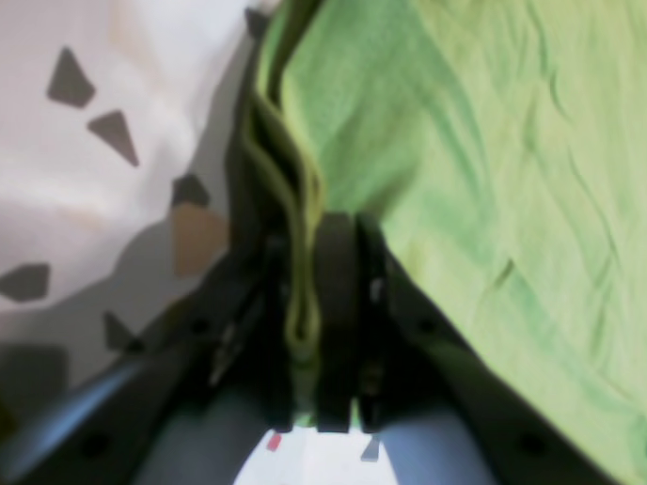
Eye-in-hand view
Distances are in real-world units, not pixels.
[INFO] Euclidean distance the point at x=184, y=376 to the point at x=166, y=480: 15 mm
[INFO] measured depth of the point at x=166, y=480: 66 mm
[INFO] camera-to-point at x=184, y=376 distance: 75 mm
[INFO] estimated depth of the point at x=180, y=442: 70 mm
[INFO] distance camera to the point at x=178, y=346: 82 mm
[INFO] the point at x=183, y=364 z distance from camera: 77 mm
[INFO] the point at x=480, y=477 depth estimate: 62 mm
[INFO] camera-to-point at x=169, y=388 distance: 72 mm
